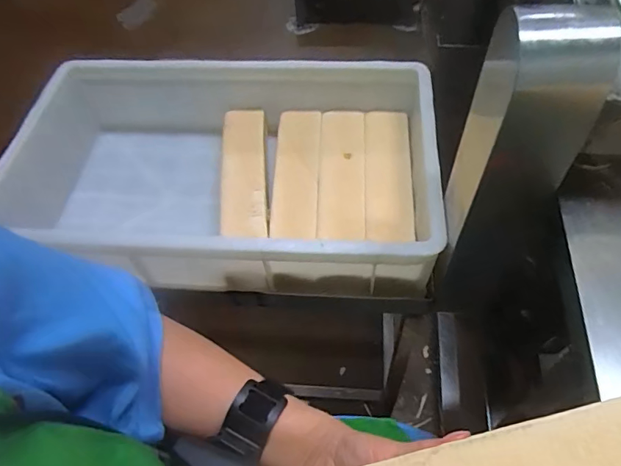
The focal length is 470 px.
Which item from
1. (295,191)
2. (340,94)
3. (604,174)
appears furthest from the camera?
(340,94)

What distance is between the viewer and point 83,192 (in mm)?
848

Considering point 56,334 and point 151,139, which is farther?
point 151,139

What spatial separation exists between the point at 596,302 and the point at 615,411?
190 millimetres

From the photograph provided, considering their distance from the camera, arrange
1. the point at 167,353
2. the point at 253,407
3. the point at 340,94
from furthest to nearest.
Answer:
1. the point at 340,94
2. the point at 167,353
3. the point at 253,407

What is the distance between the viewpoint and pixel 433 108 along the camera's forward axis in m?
0.79

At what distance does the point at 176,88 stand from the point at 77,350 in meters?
0.69

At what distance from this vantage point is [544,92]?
392 millimetres

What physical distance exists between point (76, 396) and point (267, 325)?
3.369 feet

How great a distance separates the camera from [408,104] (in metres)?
0.87

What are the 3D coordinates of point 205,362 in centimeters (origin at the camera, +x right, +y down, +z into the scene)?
(-8.8, 10.9, 38.7)

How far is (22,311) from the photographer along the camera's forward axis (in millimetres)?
248

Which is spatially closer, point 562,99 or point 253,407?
point 253,407

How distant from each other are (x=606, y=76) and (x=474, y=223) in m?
0.18

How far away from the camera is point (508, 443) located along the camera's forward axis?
8.90 inches

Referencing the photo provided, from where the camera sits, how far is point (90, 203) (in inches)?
33.11

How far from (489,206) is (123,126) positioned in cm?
75.4

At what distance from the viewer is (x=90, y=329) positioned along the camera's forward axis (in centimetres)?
28.4

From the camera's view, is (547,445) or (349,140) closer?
(547,445)

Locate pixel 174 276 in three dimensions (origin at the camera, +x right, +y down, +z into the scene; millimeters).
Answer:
(-199, 65, 684)

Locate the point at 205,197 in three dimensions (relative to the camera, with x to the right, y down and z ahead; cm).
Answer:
(-19.3, -6.5, 86.3)

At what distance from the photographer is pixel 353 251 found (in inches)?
23.34

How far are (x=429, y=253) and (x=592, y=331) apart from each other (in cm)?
23.6
